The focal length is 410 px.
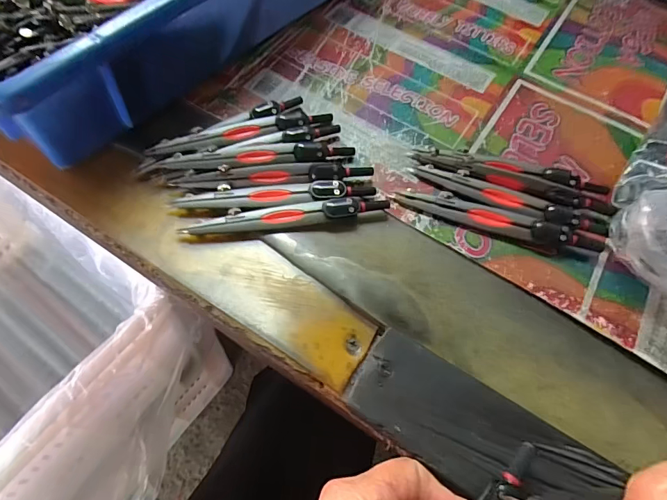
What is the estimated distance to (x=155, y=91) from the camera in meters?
0.27

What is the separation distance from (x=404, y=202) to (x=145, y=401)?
0.40 m

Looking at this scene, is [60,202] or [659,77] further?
[659,77]

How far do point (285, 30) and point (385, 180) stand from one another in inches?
6.79

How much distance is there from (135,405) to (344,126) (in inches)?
15.90

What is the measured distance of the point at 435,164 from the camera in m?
0.29

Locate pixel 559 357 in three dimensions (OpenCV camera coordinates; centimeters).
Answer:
(12.5, 6.1, 24.2)

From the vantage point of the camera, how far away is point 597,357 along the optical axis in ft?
0.80

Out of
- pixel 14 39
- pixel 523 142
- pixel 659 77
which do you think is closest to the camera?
pixel 14 39

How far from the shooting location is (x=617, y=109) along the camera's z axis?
1.126 feet

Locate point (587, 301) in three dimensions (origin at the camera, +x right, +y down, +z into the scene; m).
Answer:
(0.149, 0.030, 0.257)

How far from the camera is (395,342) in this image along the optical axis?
0.725ft

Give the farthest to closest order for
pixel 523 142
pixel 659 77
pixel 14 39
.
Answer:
pixel 659 77, pixel 523 142, pixel 14 39

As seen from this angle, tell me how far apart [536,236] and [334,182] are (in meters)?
0.13

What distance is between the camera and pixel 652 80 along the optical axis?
366 mm

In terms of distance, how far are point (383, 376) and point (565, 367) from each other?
4.17 inches

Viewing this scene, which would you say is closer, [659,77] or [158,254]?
[158,254]

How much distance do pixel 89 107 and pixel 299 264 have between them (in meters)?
0.16

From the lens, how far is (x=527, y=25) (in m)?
0.39

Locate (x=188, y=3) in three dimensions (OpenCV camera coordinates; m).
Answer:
(-0.092, -0.155, 0.247)

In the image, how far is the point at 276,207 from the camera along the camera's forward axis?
0.830 feet

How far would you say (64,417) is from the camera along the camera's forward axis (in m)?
0.30

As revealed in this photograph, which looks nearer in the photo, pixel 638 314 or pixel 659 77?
pixel 638 314
